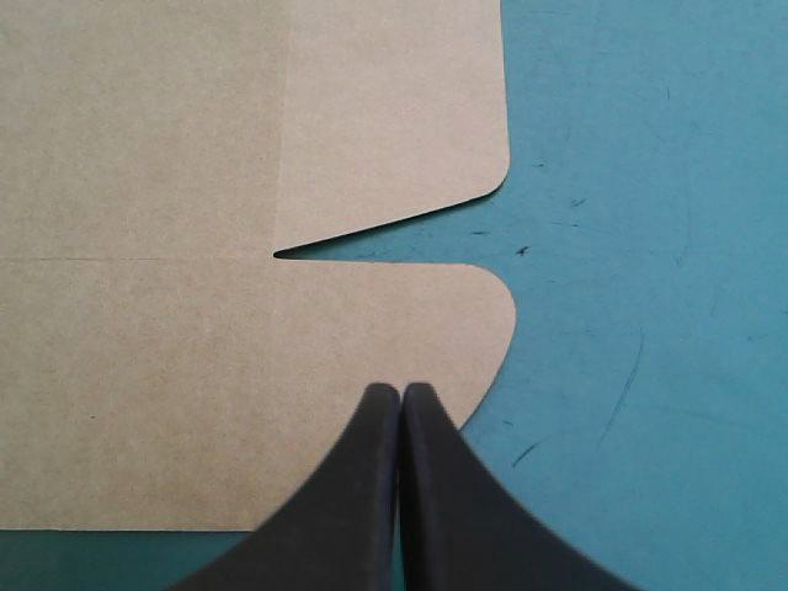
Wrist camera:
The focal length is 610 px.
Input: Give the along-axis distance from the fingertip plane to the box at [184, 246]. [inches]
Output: That'd be 5.1 in.
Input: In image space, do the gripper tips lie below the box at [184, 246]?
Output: Yes.
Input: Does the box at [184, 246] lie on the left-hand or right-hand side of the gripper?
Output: Left, that's it.
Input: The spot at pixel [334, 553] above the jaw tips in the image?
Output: No.
